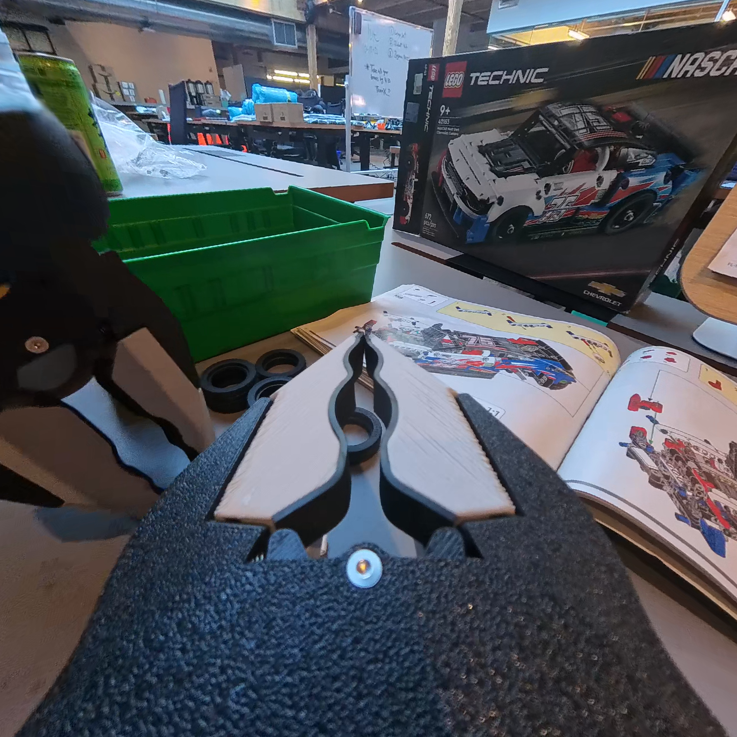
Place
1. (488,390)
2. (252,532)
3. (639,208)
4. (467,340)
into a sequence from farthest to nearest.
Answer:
1. (639,208)
2. (467,340)
3. (488,390)
4. (252,532)

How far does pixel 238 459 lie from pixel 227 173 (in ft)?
2.863

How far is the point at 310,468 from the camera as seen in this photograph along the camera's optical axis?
73 millimetres

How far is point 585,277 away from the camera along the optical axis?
1.389 ft

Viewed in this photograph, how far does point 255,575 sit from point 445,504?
1.49 inches

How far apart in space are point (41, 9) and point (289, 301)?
8.196 metres

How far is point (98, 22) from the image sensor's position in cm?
487.3

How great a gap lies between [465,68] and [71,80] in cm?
52.0

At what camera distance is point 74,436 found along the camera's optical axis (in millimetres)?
123

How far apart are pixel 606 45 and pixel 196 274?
0.482m

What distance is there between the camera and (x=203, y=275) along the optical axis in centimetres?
24.2

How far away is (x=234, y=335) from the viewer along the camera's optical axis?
294mm

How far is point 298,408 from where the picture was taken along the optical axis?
0.092 m

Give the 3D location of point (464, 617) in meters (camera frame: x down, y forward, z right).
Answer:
(0.037, 0.046, 0.014)

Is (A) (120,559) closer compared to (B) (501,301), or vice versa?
(A) (120,559)

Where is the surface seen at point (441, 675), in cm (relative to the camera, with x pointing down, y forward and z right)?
(4.0, 4.1, 0.9)

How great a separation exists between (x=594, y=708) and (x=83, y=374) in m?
0.184

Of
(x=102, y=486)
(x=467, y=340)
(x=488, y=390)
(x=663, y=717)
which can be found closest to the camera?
(x=663, y=717)

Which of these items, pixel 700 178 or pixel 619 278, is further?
pixel 619 278

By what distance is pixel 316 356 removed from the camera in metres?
0.305

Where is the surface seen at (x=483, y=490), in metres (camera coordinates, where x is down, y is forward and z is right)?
(0.027, 0.069, 0.025)

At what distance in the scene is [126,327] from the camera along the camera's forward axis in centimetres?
13.7

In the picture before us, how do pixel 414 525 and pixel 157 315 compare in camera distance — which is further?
pixel 157 315
